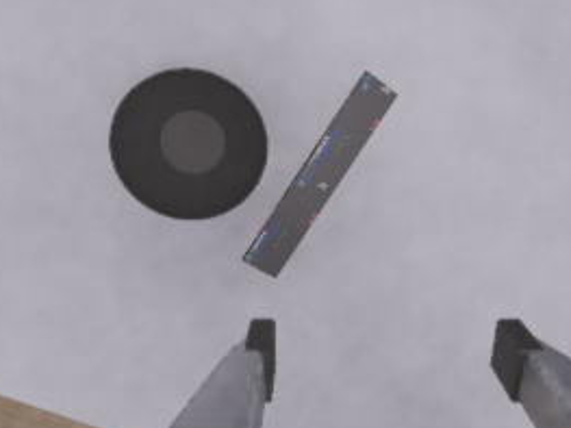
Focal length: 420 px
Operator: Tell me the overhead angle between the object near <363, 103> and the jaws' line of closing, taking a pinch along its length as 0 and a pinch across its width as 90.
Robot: 56 degrees
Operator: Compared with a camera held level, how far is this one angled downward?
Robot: 70 degrees
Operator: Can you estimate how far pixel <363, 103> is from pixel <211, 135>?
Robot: 12.6 cm
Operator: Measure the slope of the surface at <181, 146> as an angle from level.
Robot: 0 degrees
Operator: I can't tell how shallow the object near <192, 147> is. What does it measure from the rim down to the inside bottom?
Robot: 2.8 cm
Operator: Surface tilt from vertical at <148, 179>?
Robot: 47 degrees
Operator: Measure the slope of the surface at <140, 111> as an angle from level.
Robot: 44 degrees
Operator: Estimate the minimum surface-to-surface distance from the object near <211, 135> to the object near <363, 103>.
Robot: 3.8 cm
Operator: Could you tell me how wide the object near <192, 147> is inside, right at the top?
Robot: 10.6 cm
